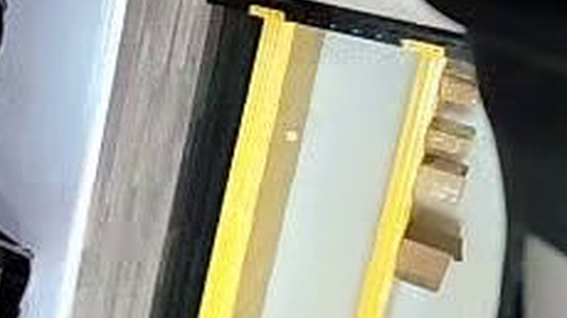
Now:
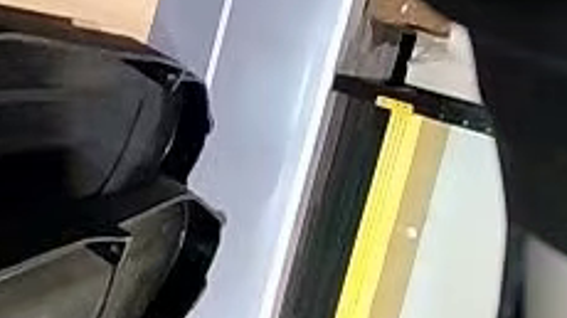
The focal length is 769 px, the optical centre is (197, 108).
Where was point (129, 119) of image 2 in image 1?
out of view
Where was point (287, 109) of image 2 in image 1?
out of view
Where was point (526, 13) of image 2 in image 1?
on the gripper
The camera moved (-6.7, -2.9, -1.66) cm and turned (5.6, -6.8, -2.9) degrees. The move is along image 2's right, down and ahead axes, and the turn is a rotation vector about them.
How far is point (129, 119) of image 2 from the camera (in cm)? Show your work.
In image 1: out of view, so can't triangulate
Depth ≈ 42.4 cm
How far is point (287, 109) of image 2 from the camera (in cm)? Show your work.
In image 1: out of view, so can't triangulate
Depth ≈ 48.5 cm
